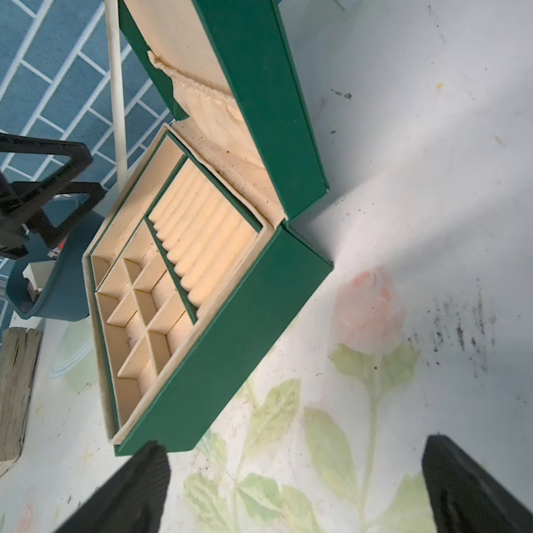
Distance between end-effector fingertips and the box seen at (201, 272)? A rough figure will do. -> 150mm.
